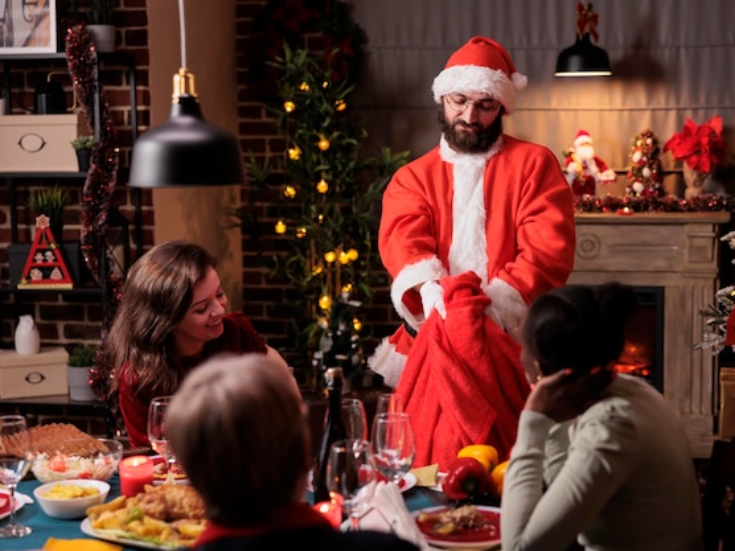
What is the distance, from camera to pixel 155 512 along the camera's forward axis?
1923mm

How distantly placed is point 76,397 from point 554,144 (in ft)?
8.41

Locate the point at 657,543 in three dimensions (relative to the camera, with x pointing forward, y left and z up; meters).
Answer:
(1.89, -0.49, -0.45)

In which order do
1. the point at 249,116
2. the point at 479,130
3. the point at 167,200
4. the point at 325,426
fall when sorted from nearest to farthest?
the point at 325,426 → the point at 479,130 → the point at 167,200 → the point at 249,116

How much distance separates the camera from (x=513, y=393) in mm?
3256

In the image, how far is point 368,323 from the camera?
222 inches

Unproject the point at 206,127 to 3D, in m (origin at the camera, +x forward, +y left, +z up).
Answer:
(2.04, 0.29, 0.27)

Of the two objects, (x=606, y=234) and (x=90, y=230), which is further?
(x=606, y=234)

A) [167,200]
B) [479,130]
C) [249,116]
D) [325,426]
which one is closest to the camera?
[325,426]

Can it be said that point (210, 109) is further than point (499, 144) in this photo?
Yes

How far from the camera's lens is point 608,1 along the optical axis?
532 cm

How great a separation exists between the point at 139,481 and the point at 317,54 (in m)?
3.67

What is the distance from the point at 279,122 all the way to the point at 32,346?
1.53 meters

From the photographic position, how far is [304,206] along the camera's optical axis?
206 inches

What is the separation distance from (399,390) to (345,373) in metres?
1.79

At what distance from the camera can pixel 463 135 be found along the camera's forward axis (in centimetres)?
371

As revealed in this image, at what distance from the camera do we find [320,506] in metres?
1.90

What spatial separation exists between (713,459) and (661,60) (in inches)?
140

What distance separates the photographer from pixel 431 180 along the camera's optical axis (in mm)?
3738

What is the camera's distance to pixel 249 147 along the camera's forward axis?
5622 mm

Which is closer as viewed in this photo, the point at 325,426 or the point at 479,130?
the point at 325,426

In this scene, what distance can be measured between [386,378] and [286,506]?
7.75 feet

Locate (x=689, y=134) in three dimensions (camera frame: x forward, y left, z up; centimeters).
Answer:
(512, -147, 64)
